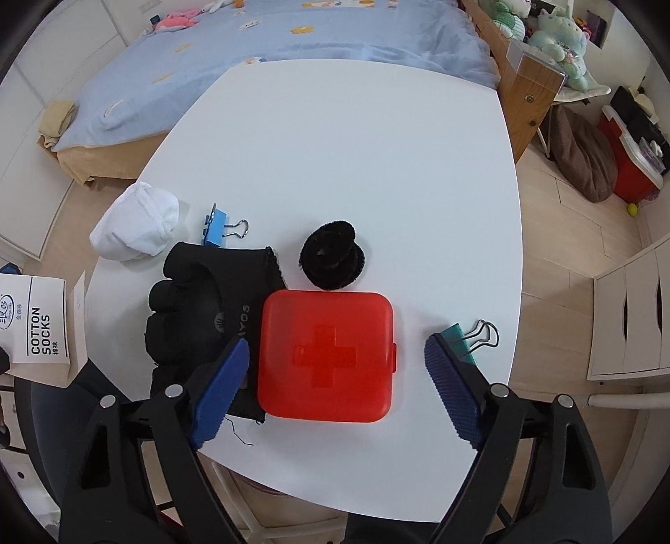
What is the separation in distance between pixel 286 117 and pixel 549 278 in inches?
31.83

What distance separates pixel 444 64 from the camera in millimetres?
255

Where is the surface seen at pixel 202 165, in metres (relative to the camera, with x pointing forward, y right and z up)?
(0.186, -0.113, 0.091)

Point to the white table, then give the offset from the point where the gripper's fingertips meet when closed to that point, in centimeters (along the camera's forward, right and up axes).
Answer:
(335, 147), offset (4.5, -0.1, 12.8)

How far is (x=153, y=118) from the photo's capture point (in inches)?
15.49

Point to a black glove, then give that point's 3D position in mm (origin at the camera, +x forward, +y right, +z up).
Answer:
(197, 306), at (128, -77, -19)

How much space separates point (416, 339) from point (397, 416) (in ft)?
0.140

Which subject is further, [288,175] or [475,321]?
[288,175]

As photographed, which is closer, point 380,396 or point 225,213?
point 380,396

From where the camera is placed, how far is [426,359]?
0.116 meters

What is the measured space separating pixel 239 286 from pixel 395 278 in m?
0.086

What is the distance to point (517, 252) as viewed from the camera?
0.447 feet

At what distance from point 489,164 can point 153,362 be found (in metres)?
0.283

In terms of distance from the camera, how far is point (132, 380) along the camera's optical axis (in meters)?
0.134

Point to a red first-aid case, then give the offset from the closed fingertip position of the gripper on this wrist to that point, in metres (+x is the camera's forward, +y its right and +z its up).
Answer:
(327, 356), offset (-0.020, -0.005, -0.001)

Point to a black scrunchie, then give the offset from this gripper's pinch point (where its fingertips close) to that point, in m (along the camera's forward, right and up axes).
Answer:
(331, 255), offset (-0.001, -0.003, 0.044)

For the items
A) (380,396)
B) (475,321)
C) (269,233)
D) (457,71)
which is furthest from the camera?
(457,71)

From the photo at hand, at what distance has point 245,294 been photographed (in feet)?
0.439

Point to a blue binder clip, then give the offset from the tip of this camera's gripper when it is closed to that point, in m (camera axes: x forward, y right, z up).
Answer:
[216, 230], offset (0.025, -0.078, 0.063)

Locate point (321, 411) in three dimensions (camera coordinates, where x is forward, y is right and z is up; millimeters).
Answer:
(103, -6, -62)

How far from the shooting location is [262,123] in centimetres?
19.3

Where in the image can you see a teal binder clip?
(465,339)

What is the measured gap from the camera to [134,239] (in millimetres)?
133
